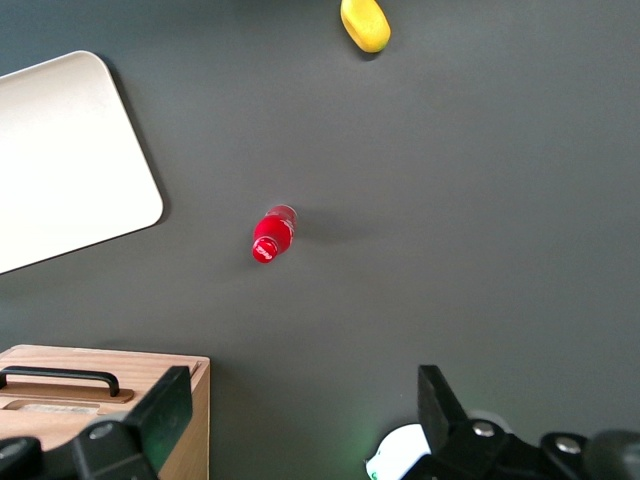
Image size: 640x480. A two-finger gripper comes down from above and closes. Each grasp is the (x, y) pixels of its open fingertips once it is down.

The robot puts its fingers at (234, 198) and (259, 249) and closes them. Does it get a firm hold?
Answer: No

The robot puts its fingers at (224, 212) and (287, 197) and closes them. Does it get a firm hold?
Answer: No

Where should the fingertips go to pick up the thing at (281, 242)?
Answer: [[236, 248], [297, 230]]

